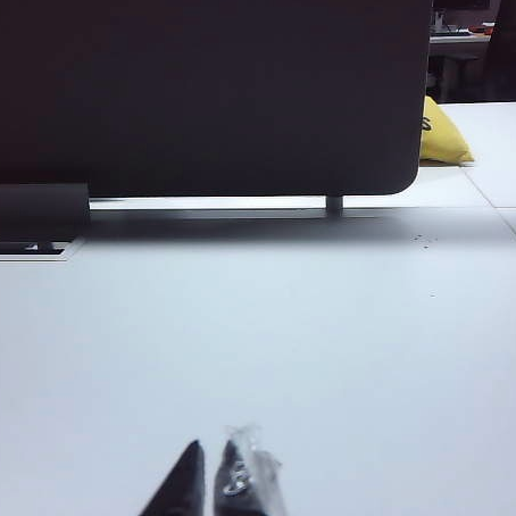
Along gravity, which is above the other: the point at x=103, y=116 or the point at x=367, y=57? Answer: the point at x=367, y=57
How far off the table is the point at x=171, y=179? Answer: 2.0in
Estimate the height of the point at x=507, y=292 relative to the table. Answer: 0.0in
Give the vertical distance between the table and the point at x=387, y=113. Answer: 5.0in
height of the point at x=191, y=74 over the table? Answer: 7.1in
